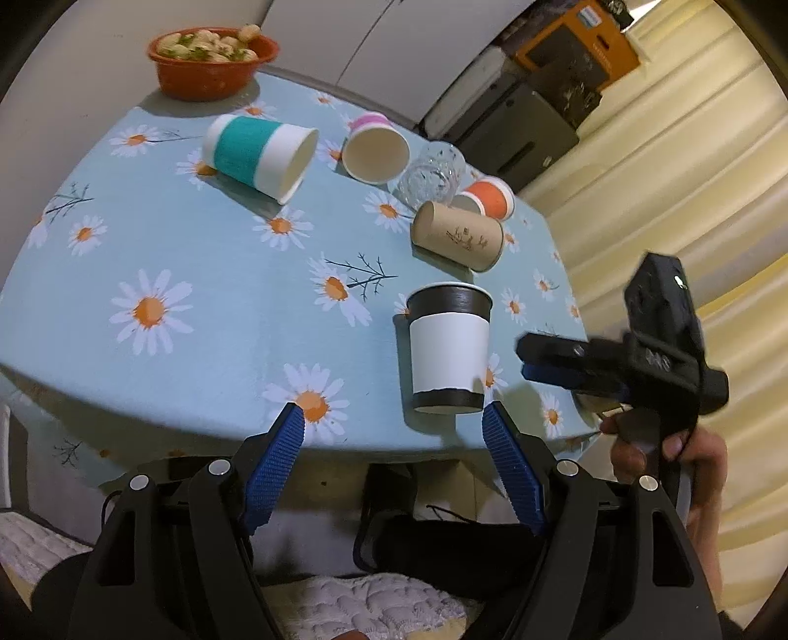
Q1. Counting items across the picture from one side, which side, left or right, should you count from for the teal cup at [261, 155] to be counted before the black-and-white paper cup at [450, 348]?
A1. Left

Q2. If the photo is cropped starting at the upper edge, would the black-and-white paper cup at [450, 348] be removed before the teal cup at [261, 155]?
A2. No

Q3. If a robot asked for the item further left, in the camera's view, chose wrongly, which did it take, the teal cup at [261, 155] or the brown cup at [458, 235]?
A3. The brown cup

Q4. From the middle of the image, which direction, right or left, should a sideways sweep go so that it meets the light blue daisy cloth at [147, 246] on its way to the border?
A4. Left

